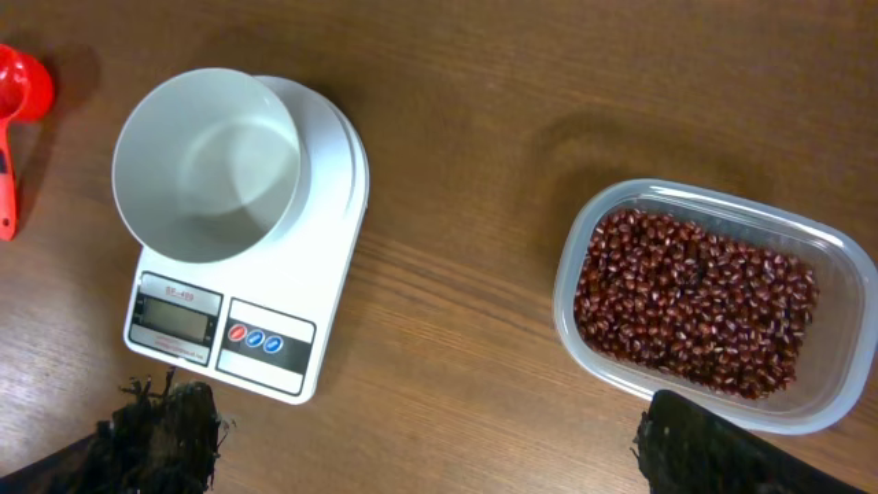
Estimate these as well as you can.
Splitting the image down the middle, would the left piece hold less or more of the red button near (239, 330) than the right piece?
A. less B. more
Answer: B. more
From the wrist camera's view, on which side of the gripper, left or right, could another object sit without sharing the scoop near (25, 81)'s side?
A. left B. right
Answer: B. right
From the camera's perspective, if the gripper moves sideways to knock the scoop near (25, 81) aside, is the gripper side farthest from the scoop near (25, 81) its left or right?
A. right B. left
Answer: A. right
